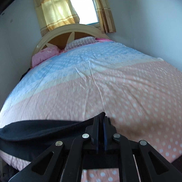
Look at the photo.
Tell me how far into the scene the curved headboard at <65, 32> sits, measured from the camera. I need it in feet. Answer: Approximately 4.7 feet
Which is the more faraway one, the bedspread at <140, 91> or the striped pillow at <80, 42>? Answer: The striped pillow
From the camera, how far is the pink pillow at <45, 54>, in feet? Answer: Approximately 4.2 feet
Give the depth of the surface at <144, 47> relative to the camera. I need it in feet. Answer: Approximately 4.3 feet
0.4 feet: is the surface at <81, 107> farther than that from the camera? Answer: Yep
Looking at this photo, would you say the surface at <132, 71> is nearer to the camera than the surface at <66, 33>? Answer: Yep
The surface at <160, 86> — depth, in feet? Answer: Approximately 0.8 feet
